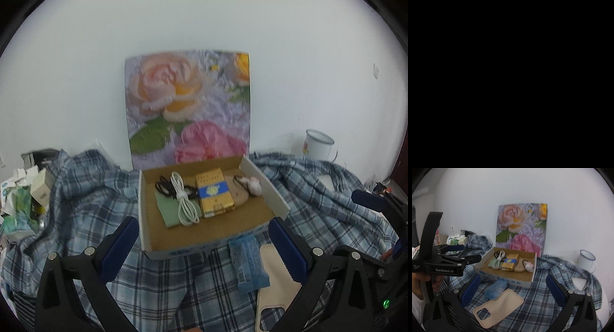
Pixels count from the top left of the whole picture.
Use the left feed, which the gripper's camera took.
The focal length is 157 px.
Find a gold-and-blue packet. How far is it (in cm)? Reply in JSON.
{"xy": [214, 195], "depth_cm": 27.2}
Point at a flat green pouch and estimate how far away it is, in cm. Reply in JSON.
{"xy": [168, 211], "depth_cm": 26.8}
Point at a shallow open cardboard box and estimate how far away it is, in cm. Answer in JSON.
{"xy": [277, 202], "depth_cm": 26.4}
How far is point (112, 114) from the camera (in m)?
0.347
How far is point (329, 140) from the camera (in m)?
0.383
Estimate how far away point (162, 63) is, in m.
0.288
